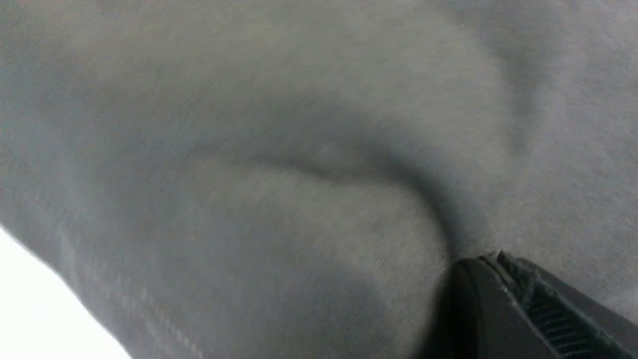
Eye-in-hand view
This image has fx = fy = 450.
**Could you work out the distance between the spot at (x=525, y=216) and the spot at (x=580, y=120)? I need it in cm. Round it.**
3 cm

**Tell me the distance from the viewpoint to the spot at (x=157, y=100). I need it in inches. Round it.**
5 in

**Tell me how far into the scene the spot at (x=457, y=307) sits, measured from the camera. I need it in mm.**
108 mm

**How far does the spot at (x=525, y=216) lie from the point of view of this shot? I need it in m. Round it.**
0.12 m

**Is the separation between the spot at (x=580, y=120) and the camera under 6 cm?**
No

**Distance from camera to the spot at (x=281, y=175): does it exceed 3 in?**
Yes

